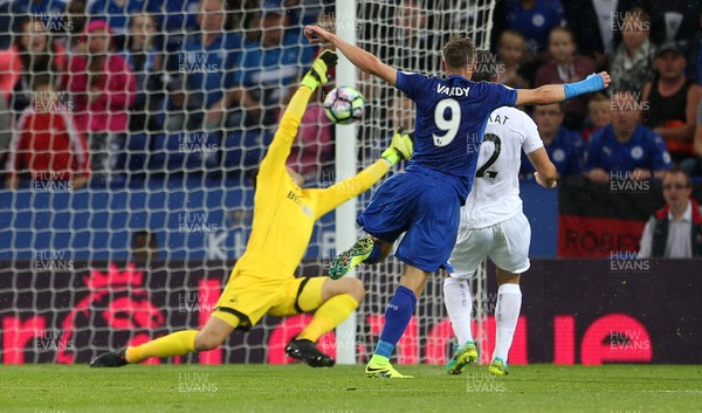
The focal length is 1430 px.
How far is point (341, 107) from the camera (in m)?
8.914
